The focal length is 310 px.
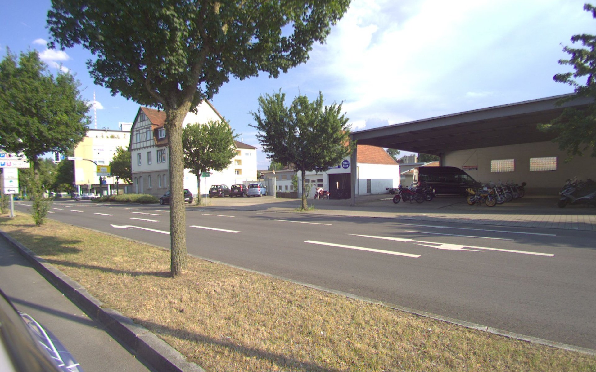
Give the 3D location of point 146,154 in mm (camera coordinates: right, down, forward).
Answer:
(-19112, -3882, 40163)

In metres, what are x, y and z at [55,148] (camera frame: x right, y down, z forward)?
(-8.61, -1.30, 11.20)

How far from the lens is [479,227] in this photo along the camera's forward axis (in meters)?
11.0

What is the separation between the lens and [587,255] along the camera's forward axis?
20.7 feet

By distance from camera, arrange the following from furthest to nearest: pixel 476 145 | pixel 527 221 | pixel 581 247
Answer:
1. pixel 476 145
2. pixel 527 221
3. pixel 581 247

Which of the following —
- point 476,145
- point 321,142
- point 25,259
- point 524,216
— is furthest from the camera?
point 476,145

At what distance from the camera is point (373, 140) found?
902 inches

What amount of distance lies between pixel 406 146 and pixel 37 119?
951 inches

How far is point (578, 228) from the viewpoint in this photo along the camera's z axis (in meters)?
10.1

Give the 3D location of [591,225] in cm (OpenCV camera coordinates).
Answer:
(1016, 135, 1056)

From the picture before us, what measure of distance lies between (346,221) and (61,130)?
11309 mm

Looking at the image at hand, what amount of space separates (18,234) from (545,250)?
14797 mm

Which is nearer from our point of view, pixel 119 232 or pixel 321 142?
pixel 119 232

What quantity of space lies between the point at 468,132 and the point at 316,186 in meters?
18.2

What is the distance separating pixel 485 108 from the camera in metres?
15.5

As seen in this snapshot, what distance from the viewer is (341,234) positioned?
31.5ft

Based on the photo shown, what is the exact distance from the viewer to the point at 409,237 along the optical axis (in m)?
8.81

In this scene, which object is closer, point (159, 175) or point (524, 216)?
point (524, 216)

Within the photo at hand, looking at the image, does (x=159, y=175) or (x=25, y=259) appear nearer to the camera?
(x=25, y=259)

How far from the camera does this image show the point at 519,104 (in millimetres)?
14813

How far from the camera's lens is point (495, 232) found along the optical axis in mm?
9608

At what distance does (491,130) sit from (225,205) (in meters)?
21.5

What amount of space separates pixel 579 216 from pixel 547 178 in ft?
67.7
